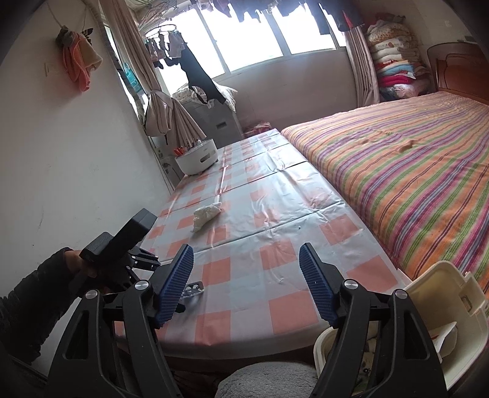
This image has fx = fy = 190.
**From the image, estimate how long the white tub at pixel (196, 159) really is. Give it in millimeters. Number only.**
210

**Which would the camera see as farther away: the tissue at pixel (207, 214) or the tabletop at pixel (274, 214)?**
tissue

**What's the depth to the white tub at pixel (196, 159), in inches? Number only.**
33.0

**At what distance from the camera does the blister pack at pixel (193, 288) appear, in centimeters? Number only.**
28.6

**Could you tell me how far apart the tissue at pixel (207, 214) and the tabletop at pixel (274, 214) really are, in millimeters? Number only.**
166

